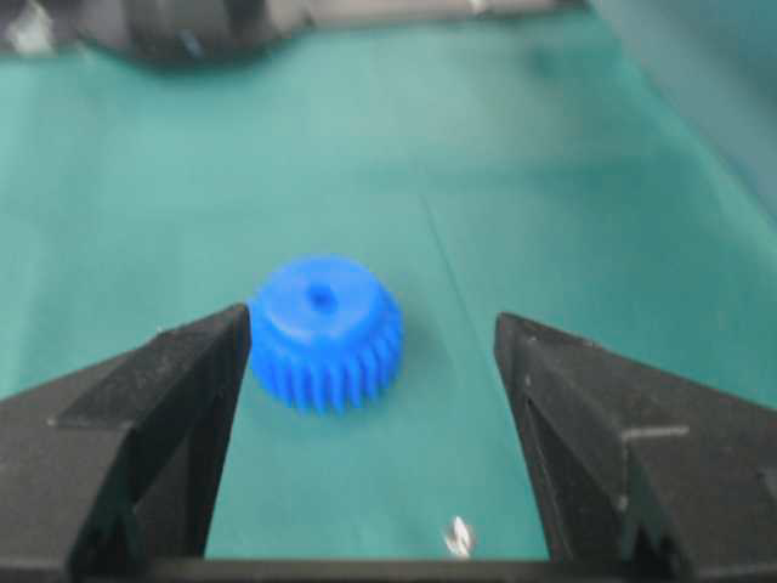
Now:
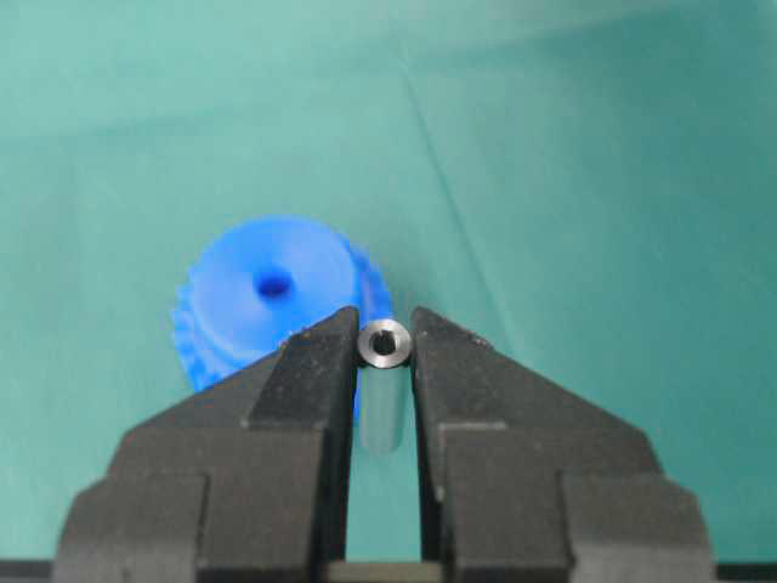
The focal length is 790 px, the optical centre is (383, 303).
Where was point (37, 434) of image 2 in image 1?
hidden
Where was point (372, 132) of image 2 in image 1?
[393, 220]
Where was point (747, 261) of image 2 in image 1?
[664, 319]
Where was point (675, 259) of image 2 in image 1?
[611, 314]
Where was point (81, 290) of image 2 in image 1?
[173, 309]
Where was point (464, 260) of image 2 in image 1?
[456, 306]
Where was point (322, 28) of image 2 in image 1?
[360, 150]
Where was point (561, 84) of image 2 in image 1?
[536, 197]
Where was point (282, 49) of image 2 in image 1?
[330, 162]
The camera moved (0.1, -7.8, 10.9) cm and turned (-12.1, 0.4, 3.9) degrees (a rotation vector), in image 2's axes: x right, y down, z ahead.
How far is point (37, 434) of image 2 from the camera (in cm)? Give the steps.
Match in image 1: hidden, so can't triangulate
Depth by eye ≈ 29.5 cm
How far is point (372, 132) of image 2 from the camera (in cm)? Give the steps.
Match in image 1: (393, 220)
Lens distortion: small
With the camera's turn undone = (393, 220) rotated by (12.1, -0.4, -3.9) degrees = (376, 45)
Disparity in y = 45 - 132 = -87 px
Pixels from centre = 45 - 303 = -258 px
Depth = (focal length · move down - pixels from centre · move ahead) / disparity = (790 · (-7.8) - (-258) · 10.9) / (-87) = (-6162 - (-2812.2)) / (-87) = -3349.8 / (-87) = 38.5 cm
